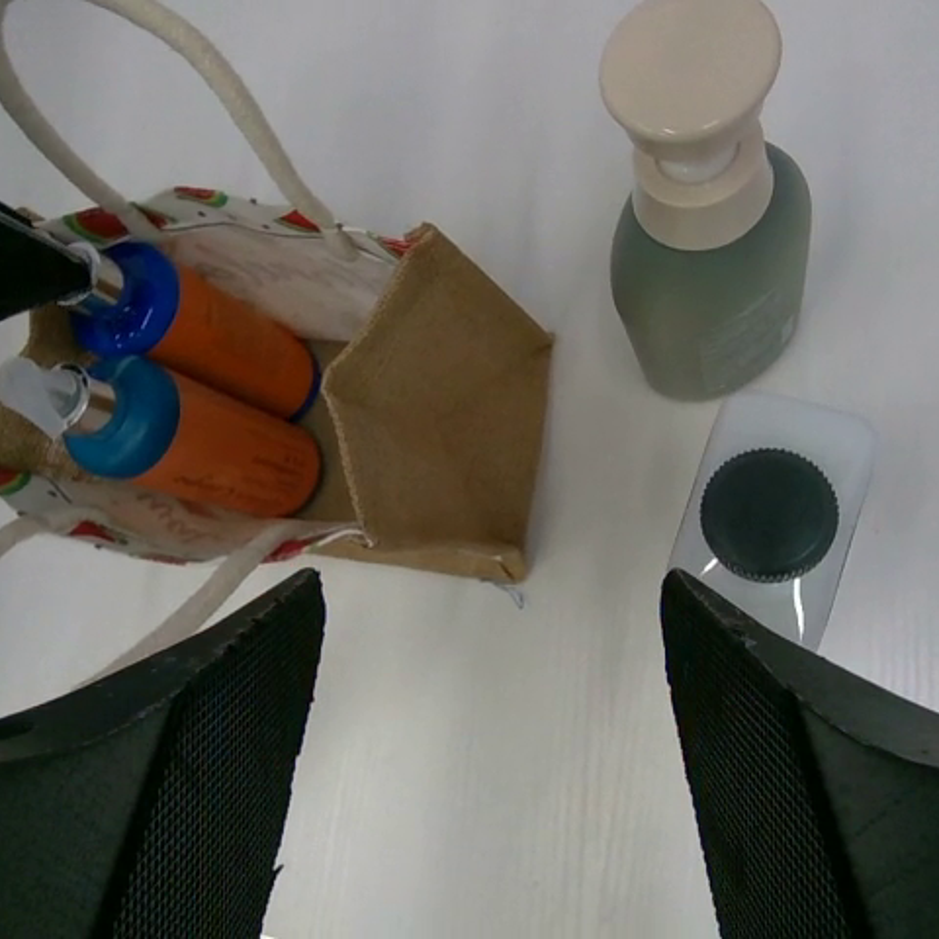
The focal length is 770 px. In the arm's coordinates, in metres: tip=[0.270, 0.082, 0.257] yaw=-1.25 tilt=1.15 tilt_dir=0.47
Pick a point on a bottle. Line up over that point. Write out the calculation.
Bottle: pixel (711, 243)
Spot straight below the gripper: (647, 638)
Gap right in the picture ≈ 0.044 m
Gap up in the picture ≈ 0.124 m
Picture right, in the arm's axes = (cos(yaw), sin(yaw)) = (cos(-1.25), sin(-1.25)) = (0.315, -0.949)
Picture up, in the arm's axes = (-sin(yaw), cos(yaw)) = (0.949, 0.315)
Move = gap right × picture right + gap up × picture up = 0.044 × (0.315, -0.949) + 0.124 × (0.949, 0.315) = (0.132, -0.003) m
Goal = tip + move = (0.270, 0.082) + (0.132, -0.003) = (0.402, 0.079) m
Length of the move = √(0.132² + (-0.003)²) = 0.132 m
Lined up before moving (within 0.02 m)? 0.132 ≥ 0.02, so no
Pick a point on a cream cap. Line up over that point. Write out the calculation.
Cream cap: pixel (689, 67)
Spot straight below the gripper: (647, 638)
Gap right in the picture ≈ 0.043 m
Gap up in the picture ≈ 0.139 m
Picture right, in the arm's axes = (cos(yaw), sin(yaw)) = (cos(-1.25), sin(-1.25)) = (0.315, -0.949)
Picture up, in the arm's axes = (-sin(yaw), cos(yaw)) = (0.949, 0.315)
Move = gap right × picture right + gap up × picture up = 0.043 × (0.315, -0.949) + 0.139 × (0.949, 0.315) = (0.145, 0.003) m
Goal = tip + move = (0.270, 0.082) + (0.145, 0.003) = (0.415, 0.085) m
Length of the move = √(0.145² + 0.003²) = 0.145 m
Lined up before moving (within 0.02 m)? 0.145 ≥ 0.02, so no
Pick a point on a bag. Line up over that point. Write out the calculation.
Bag: pixel (427, 415)
Spot straight below the gripper: (647, 638)
Gap right in the picture ≈ -0.080 m
Gap up in the picture ≈ 0.092 m
Picture right, in the arm's axes = (cos(yaw), sin(yaw)) = (cos(-1.25), sin(-1.25)) = (0.315, -0.949)
Picture up, in the arm's axes = (-sin(yaw), cos(yaw)) = (0.949, 0.315)
Move = gap right × picture right + gap up × picture up = -0.080 × (0.315, -0.949) + 0.092 × (0.949, 0.315) = (0.062, 0.105) m
Goal = tip + move = (0.270, 0.082) + (0.062, 0.105) = (0.332, 0.187) m
Length of the move = √(0.062² + 0.105²) = 0.122 m
Lined up before moving (within 0.02 m)? 0.122 ≥ 0.02, so no
